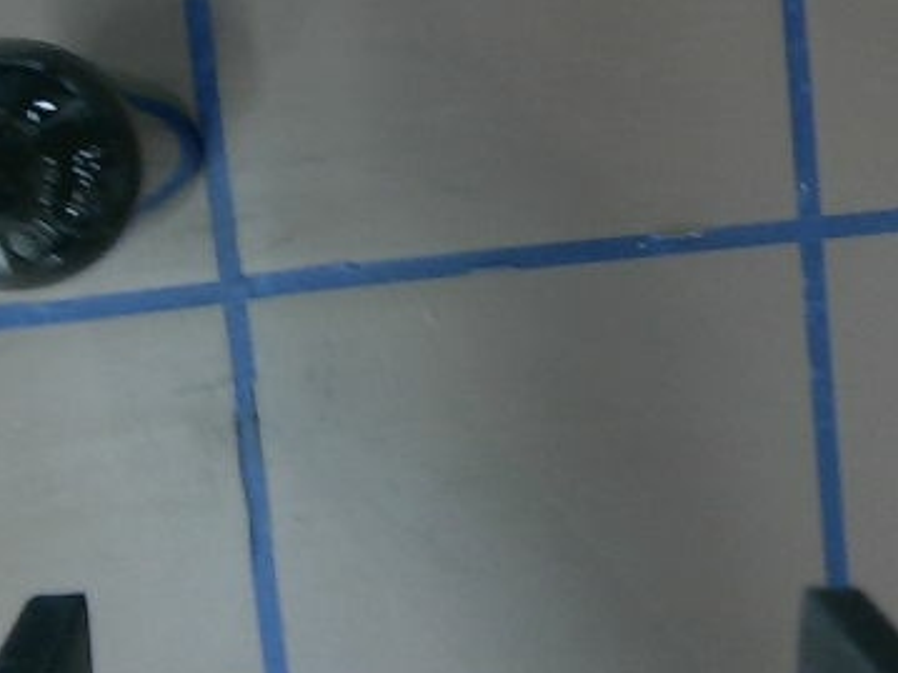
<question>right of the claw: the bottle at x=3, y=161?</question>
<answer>no</answer>
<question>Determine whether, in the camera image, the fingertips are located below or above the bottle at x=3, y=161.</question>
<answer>below</answer>
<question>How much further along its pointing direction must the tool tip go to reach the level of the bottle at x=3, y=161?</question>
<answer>12.9 cm</answer>
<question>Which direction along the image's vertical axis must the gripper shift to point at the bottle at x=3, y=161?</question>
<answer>up</answer>
